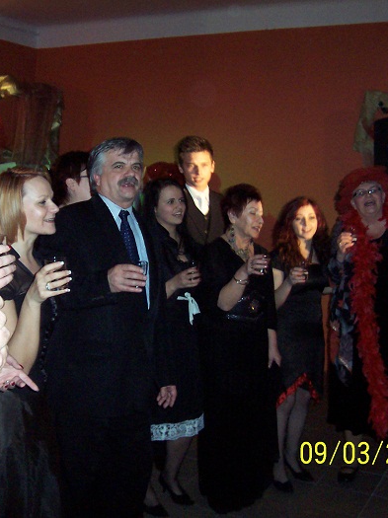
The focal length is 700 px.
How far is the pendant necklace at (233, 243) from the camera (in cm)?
340.0
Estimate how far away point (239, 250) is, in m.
3.340
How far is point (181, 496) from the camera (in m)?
3.558
